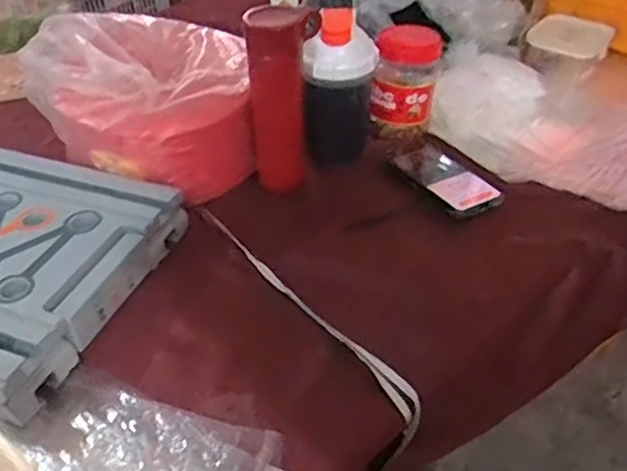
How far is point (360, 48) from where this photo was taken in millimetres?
782

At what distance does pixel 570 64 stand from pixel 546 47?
0.050 meters

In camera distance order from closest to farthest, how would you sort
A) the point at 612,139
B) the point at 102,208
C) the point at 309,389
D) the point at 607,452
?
the point at 309,389
the point at 102,208
the point at 612,139
the point at 607,452

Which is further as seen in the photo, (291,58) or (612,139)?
(612,139)

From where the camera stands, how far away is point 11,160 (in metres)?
0.813

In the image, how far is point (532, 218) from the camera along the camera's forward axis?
780mm

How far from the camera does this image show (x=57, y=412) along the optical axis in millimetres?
576

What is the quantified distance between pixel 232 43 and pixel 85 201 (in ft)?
1.052

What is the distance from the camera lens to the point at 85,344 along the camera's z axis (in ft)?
2.028

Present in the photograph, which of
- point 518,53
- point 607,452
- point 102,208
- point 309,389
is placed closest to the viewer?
point 309,389

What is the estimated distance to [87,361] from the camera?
2.056ft

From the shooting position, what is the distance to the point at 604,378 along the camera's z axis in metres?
1.845

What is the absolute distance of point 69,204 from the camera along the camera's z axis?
0.715m

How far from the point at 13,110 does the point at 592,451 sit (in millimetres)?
1319

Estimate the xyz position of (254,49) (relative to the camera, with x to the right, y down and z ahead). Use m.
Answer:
(-0.068, -0.212, 0.716)

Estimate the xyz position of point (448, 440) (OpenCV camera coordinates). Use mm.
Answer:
(172, 262, 816)

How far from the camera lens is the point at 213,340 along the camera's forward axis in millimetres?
633

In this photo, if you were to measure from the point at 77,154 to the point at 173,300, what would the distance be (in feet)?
0.825

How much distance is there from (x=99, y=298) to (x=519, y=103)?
73.7cm

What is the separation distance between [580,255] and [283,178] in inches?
14.98

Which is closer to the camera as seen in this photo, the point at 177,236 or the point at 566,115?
the point at 177,236

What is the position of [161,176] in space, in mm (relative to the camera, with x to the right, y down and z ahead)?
(-187, -73, 768)

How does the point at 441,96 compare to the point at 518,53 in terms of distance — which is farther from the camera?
the point at 518,53
